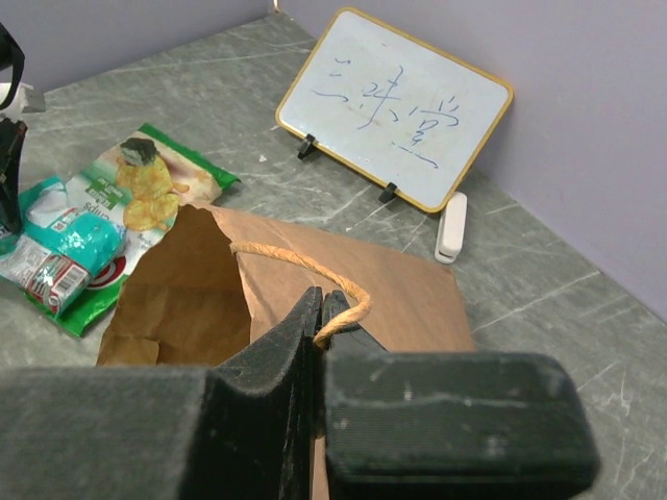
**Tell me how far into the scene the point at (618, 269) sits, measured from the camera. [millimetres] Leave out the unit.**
575

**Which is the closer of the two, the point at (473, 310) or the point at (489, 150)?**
point at (473, 310)

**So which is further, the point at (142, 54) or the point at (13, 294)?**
point at (142, 54)

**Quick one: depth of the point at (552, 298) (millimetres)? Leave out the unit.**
558

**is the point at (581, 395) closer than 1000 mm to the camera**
Yes.

